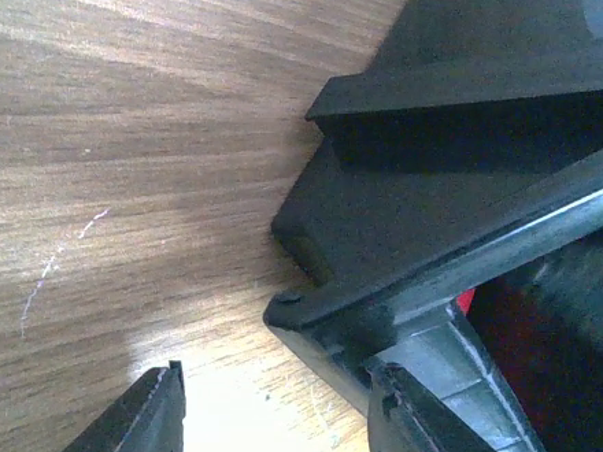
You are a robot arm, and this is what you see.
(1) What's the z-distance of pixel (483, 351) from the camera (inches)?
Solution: Approximately 3.8 in.
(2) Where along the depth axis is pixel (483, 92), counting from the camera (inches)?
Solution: Approximately 3.9 in.
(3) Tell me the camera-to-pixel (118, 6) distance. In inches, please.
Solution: Approximately 3.6 in.
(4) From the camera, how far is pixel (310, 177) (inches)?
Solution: Approximately 5.0 in.
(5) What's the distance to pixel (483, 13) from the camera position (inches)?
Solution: Approximately 5.1 in.
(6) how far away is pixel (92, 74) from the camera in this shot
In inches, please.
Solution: Approximately 3.5 in.
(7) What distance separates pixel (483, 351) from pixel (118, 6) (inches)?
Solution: Approximately 3.5 in.
